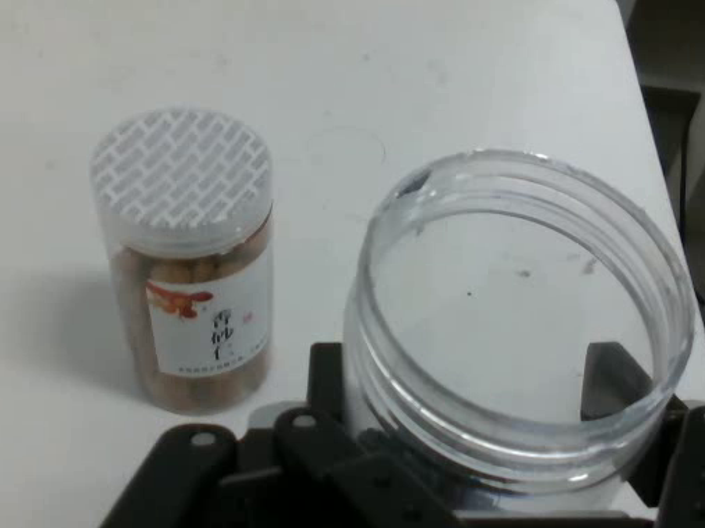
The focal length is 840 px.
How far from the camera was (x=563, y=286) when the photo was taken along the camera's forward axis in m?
0.190

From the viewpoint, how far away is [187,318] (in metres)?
0.312

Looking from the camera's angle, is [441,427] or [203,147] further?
[203,147]

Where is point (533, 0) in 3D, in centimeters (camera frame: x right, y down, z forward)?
(12.9, -18.9, 61.5)

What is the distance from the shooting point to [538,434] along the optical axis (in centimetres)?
14.4

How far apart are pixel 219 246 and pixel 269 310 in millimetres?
62

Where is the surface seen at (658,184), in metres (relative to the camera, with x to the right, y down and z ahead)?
(0.174, -0.045, 0.487)

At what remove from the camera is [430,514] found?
10.7 cm

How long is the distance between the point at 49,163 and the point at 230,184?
0.215m

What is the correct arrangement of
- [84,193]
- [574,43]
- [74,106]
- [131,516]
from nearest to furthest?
[131,516]
[84,193]
[74,106]
[574,43]

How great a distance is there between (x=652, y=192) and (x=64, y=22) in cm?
38.5

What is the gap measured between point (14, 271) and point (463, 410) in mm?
325

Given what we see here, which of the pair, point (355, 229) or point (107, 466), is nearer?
point (107, 466)

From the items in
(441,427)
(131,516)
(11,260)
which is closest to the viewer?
(131,516)

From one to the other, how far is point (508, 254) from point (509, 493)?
0.060 m

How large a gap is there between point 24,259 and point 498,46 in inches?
13.26

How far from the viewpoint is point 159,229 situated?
279mm

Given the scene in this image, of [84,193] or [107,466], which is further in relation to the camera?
[84,193]

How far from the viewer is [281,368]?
0.383 metres

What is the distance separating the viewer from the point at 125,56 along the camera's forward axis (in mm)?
538

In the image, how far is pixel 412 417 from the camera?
150 mm

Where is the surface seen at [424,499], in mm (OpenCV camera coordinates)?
(10, 31, 110)

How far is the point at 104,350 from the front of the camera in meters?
0.383
